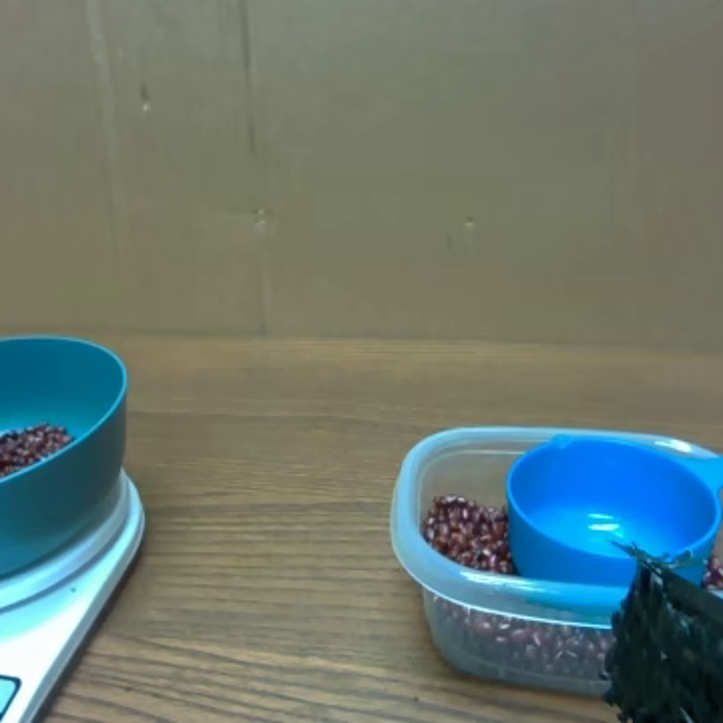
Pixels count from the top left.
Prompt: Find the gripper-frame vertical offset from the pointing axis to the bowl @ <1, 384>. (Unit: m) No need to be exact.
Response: In the gripper's frame, the vertical correction needed to align with the bowl @ <1, 384> is 0.11m down.

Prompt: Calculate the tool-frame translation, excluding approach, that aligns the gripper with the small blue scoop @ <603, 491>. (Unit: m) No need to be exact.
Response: It's 0.15m right and 0.12m down in the gripper's frame.

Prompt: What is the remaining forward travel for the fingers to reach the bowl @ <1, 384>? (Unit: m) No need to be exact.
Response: Around 0.29m forward.

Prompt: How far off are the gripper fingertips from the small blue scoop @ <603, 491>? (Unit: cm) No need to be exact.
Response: The small blue scoop @ <603, 491> is 28cm away.

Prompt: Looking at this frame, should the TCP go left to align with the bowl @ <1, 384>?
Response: Yes

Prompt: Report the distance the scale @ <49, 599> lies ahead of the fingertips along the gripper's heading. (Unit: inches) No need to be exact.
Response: 6in or so.

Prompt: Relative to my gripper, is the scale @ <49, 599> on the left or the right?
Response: That's left.

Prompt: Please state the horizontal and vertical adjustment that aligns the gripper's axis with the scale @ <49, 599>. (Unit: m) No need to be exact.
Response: The in-plane displacement from the gripper axis to the scale @ <49, 599> amounts to 0.13m left and 0.16m down.

